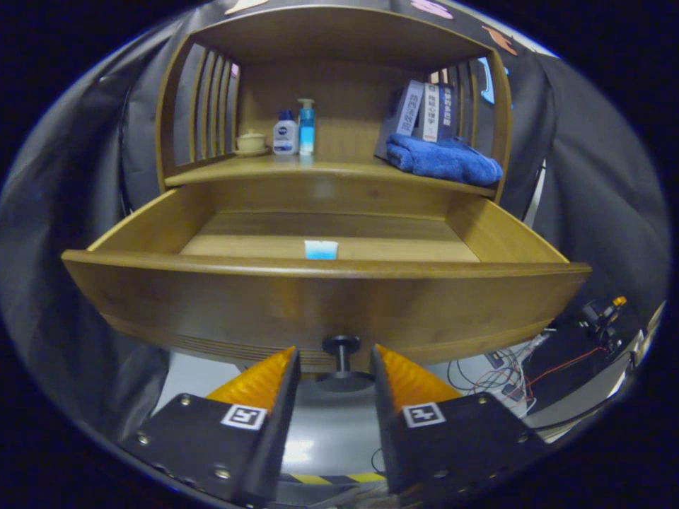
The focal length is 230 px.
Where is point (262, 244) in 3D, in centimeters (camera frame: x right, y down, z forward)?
(-11.6, -1.7, 33.5)

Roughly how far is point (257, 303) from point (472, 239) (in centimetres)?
37.1

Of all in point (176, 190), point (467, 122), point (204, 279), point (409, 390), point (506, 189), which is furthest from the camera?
point (506, 189)

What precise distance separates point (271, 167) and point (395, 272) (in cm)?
28.3

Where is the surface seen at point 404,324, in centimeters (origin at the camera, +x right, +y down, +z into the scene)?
(4.4, 5.4, 14.6)

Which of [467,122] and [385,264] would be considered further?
[467,122]

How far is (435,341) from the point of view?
0.535 ft

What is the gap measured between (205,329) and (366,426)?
2.018 ft

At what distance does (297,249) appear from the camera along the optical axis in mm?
332

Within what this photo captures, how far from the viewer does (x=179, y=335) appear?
15.1cm

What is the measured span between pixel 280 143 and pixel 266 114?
0.14 meters

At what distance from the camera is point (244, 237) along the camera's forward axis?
0.35 meters

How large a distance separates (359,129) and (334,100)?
0.396 feet

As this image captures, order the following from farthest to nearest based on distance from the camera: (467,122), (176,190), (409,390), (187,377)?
1. (187,377)
2. (467,122)
3. (176,190)
4. (409,390)

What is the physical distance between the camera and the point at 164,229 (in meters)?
0.25

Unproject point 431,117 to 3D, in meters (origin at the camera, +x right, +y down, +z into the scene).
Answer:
(0.203, -0.349, 0.395)

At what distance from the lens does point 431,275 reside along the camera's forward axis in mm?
122

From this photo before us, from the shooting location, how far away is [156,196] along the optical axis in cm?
53.7

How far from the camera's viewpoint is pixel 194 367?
61.0 centimetres

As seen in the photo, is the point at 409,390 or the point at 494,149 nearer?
the point at 409,390

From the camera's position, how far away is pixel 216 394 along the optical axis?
0.240 ft

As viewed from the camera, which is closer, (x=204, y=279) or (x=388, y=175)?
(x=204, y=279)

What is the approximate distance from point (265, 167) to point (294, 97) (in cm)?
38.9
